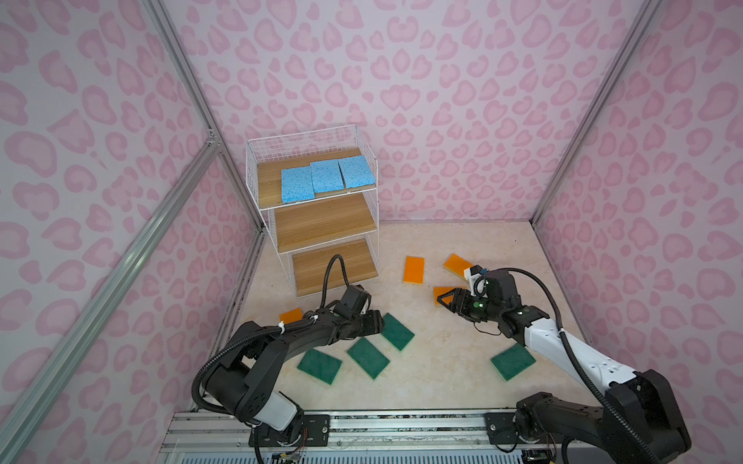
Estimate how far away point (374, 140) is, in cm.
99.5
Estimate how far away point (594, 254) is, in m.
0.945
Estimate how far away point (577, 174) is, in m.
1.015
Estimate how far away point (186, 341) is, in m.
0.833
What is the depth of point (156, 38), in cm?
72.3
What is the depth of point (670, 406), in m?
0.418
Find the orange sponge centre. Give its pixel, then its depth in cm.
(447, 299), 81.5 cm
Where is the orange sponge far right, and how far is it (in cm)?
(455, 263), 108.6 cm
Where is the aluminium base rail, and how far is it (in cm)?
(448, 436), 74.1 cm
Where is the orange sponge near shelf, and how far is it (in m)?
(414, 267), 1.073 m
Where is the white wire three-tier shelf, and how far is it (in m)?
(317, 189), 0.718 m
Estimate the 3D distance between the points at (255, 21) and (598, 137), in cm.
104.5
